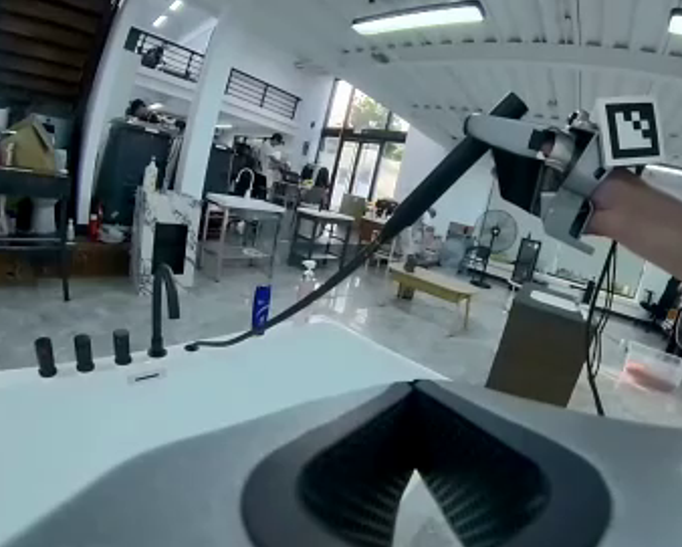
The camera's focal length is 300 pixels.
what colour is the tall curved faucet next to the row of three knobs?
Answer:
The faucet is black.
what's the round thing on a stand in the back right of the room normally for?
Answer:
Blowing air to cool the room
Are the camera and point (x=489, y=83) less than 500 centimetres apart? (Y/N)
Answer:
Y
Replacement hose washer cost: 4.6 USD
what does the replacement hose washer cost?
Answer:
The replacement hose washer costs 4.6 USD.
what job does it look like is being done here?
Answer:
It looks like someone is handling the black hand shower on a bathtub using a hand-held gripper.
